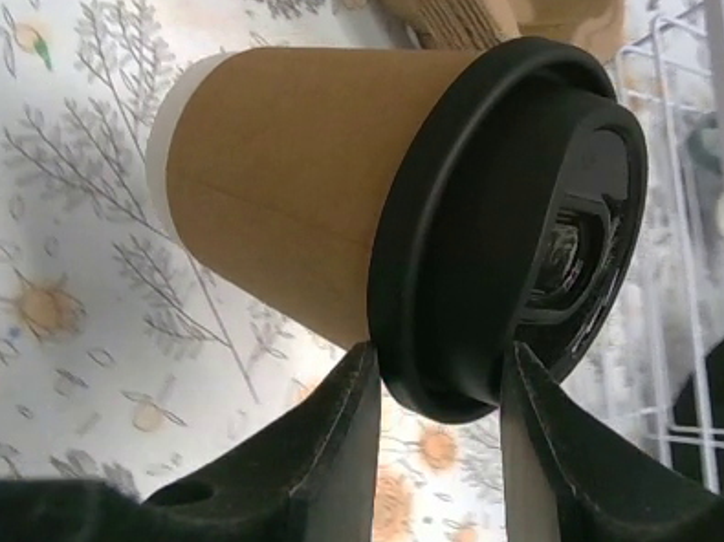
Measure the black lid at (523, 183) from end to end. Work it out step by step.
Actual span ≈ 8.3 cm
Edges: (438, 420), (573, 49)
Apparent span = √((573 − 438)² + (420 − 49)²) = 395 px
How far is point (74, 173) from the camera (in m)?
0.240
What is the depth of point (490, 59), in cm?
14.2
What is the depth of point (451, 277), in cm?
13.4
